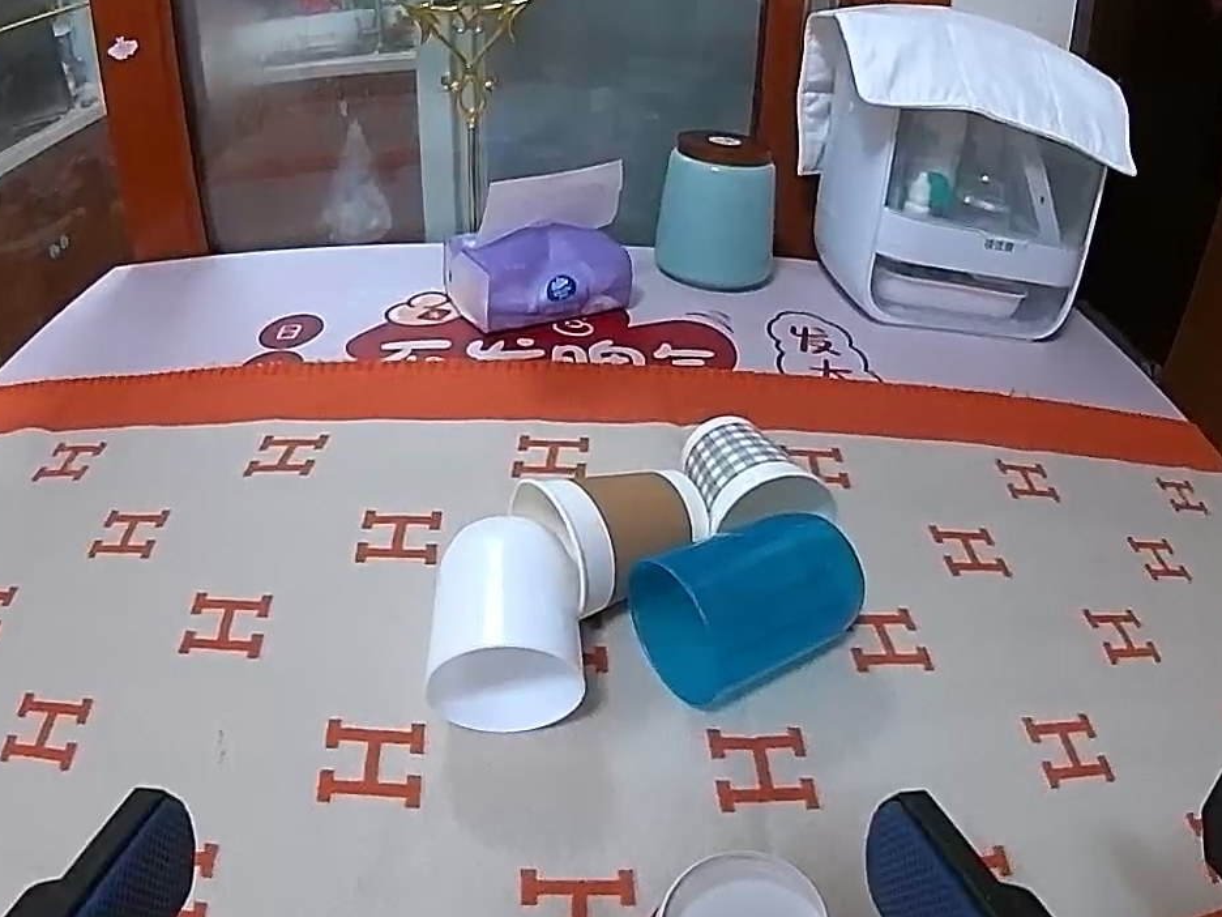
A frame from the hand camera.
Hmm, which would you say is smaller in real life, the blue plastic cup at (738, 608) or the white appliance at (964, 148)?
Answer: the blue plastic cup
The blue plastic cup at (738, 608) is fixed in place; which horizontal direction should the white appliance at (964, 148) be shifted to reach it?
Answer: left
Work out the camera-relative left/right, up/down and forward/back move that takes the purple tissue pack at (550, 272) to the spot where the white appliance at (964, 148) is. Round it.
Answer: right 14in, then up 5in, then back 2in
Does the blue plastic cup at (738, 608) have to move farther from or closer to the camera to get to the purple tissue pack at (550, 272)?
Answer: farther
As the camera sees it, how much left or right, up or down, and forward or back does the teal canister at (709, 230) need to travel to get to the white appliance at (964, 148)? Round it.
Answer: right 9in, then up 3in, then back 4in
To head to the blue plastic cup at (738, 608), should the white appliance at (964, 148) move down or up in the image?
Answer: down
